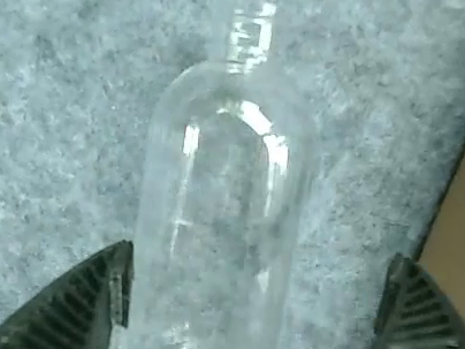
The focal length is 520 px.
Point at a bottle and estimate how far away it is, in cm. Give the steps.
Position in the image: (230, 143)
Opposite edges: (140, 211), (296, 234)
Size in pixels = √((296 - 140)² + (234 - 211)²) = 158 px
Actual size ≈ 4.8 cm
Distance = focal length × actual size / size in pixels = 520 × 4.8 / 158 = 15.8 cm
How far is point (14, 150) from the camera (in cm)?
14.4
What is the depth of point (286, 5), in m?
0.15
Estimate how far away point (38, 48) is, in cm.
14.0
